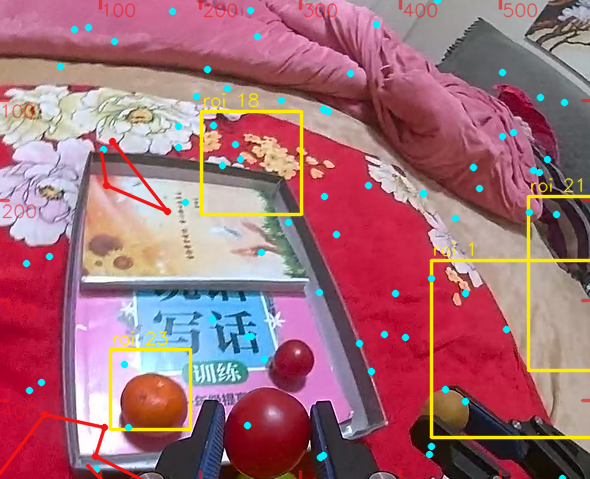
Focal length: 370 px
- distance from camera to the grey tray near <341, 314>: 32cm
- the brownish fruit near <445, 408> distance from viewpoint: 15cm
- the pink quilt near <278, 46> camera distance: 72cm
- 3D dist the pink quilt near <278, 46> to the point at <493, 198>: 58cm
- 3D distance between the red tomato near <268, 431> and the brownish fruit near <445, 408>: 10cm
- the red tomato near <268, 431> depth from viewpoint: 10cm
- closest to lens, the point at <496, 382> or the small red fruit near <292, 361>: the small red fruit near <292, 361>
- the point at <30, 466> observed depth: 14cm
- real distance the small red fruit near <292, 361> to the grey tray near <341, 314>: 8cm
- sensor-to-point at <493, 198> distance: 79cm
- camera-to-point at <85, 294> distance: 25cm
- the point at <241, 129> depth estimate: 52cm
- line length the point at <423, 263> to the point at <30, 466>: 48cm
